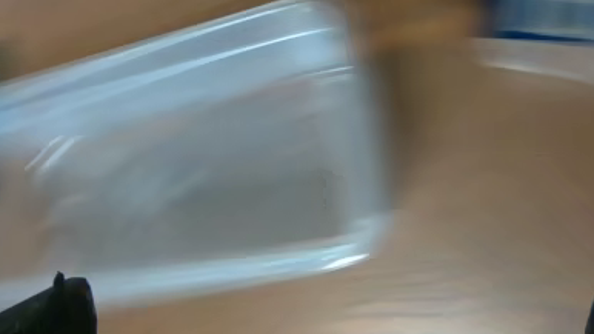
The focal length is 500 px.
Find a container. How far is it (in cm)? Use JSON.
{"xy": [162, 171], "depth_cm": 37.4}
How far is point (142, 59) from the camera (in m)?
0.390
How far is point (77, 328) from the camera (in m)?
0.091
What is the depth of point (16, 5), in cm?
44.2
